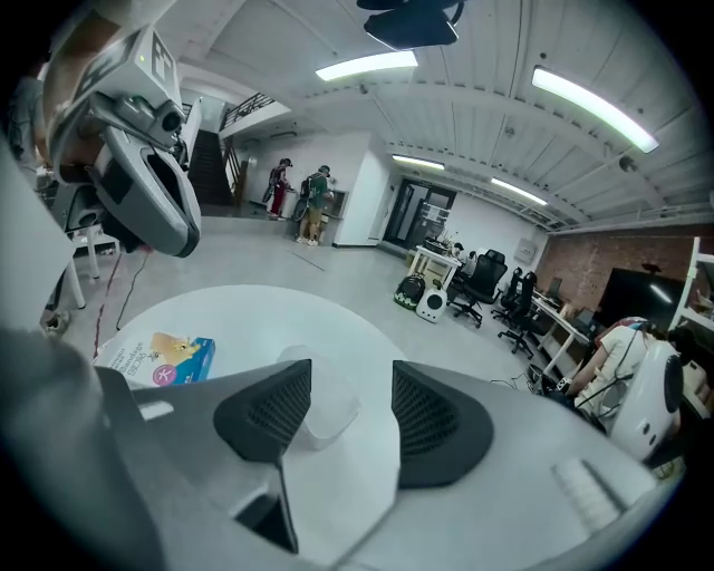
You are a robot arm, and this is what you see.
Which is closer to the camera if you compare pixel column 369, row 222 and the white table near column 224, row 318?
The white table near column 224, row 318.
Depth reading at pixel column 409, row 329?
Approximately 5.3 feet.
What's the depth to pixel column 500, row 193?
Approximately 9.5 feet.
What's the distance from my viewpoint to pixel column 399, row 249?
Approximately 16.9 feet.
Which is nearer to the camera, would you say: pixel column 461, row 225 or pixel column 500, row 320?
Pixel column 500, row 320.
